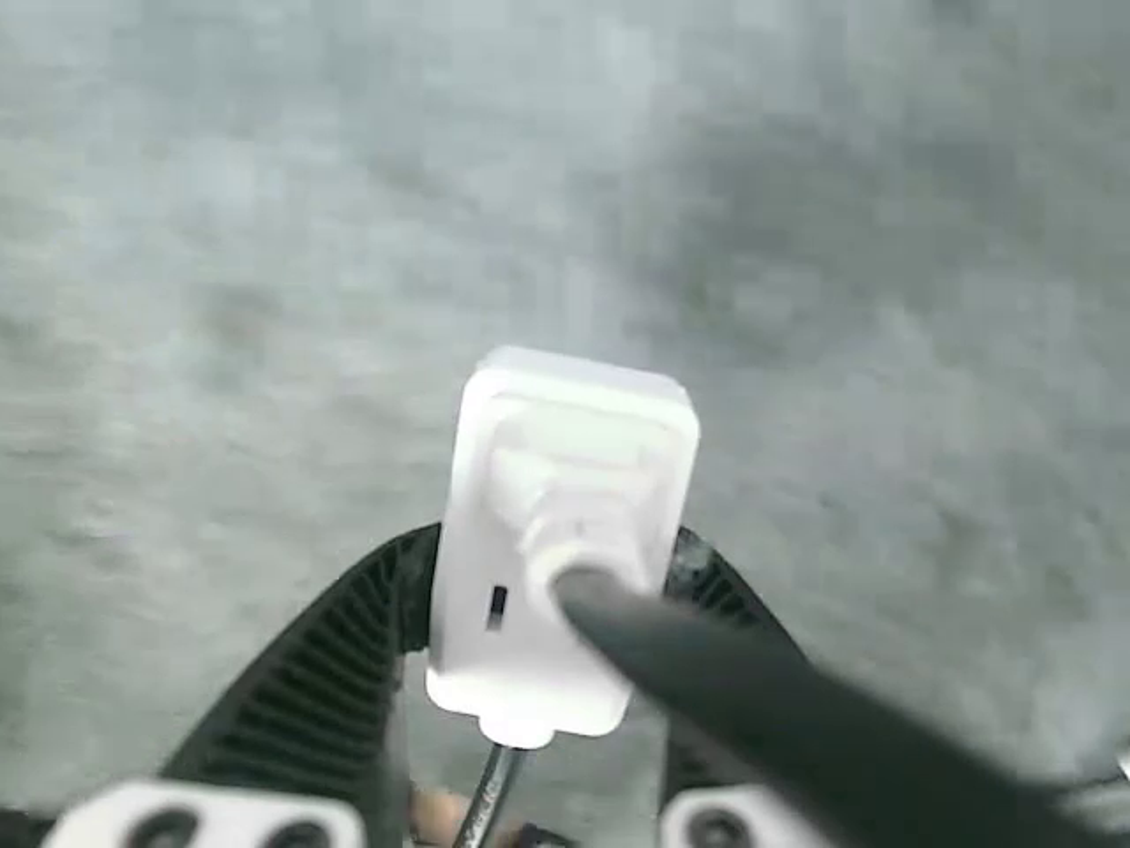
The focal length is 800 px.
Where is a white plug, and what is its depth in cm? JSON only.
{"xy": [574, 449], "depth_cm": 10.2}
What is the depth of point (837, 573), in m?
0.20
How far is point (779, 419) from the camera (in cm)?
18.7
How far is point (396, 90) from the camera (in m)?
0.16
